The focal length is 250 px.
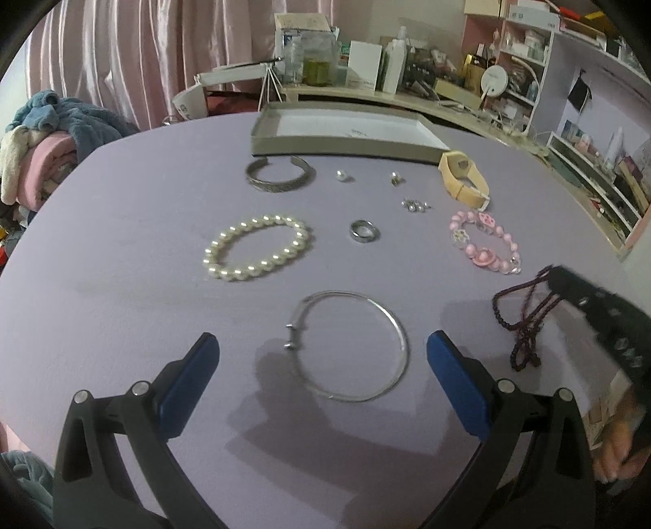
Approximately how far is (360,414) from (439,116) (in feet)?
2.853

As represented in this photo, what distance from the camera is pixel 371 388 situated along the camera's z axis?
0.403 feet

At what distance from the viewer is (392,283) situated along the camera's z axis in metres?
0.169

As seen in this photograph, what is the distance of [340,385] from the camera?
4.87 inches

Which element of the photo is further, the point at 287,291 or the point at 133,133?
the point at 133,133

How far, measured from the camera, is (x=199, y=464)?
0.086m

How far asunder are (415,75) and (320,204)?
3.457 feet

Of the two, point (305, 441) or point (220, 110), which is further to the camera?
point (220, 110)

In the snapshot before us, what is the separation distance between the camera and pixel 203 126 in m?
0.369

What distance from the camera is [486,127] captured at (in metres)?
0.654

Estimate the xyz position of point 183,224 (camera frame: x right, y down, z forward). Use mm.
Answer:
(-126, -37, 195)

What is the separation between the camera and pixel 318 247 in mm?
186

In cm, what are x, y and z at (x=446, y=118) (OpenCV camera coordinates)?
(40.1, -48.9, 65.2)

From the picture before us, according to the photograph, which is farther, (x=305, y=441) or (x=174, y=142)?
(x=174, y=142)

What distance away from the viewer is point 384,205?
228 millimetres

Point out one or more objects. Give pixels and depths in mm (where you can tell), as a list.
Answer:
- thin silver bangle (350,346)
- lilac table (122,244): 175 mm

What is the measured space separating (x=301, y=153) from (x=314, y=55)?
2.118ft

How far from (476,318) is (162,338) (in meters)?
0.212
